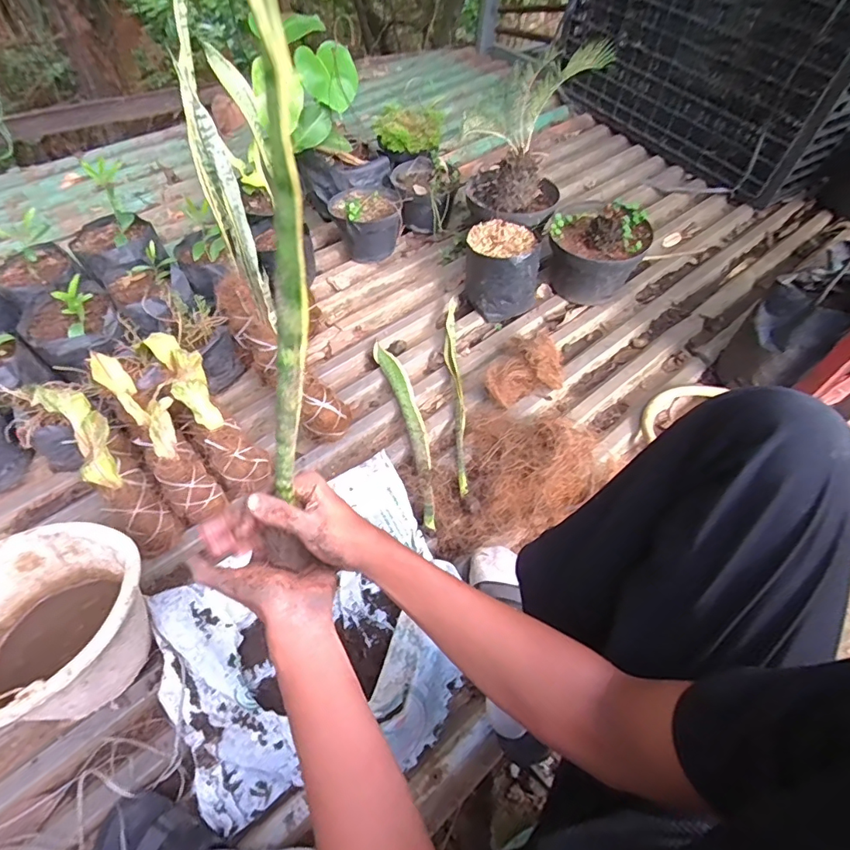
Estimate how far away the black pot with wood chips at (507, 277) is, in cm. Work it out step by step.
Edges: (500, 219), (500, 323)
Actual size: about 23.2 cm
Size in pixels = 323 - 219 = 104 px
Focal length: about 490 px
Distance from the camera = focal length * actual size / size in pixels = 490 * 23.2 / 104 = 109.3 cm
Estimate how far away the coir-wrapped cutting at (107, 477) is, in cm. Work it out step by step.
Edges: (54, 385), (166, 551)
Actual size: about 30.9 cm
Size in pixels = sqrt((166 - 54)^2 + (551 - 385)^2) = 200 px
Distance from the camera = focal length * actual size / size in pixels = 490 * 30.9 / 200 = 75.7 cm
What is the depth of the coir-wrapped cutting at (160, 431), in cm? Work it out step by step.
Edges: (102, 354), (204, 520)
Actual size: about 31.2 cm
Size in pixels = sqrt((204 - 102)^2 + (520 - 354)^2) = 195 px
Distance from the camera = focal length * actual size / size in pixels = 490 * 31.2 / 195 = 78.4 cm
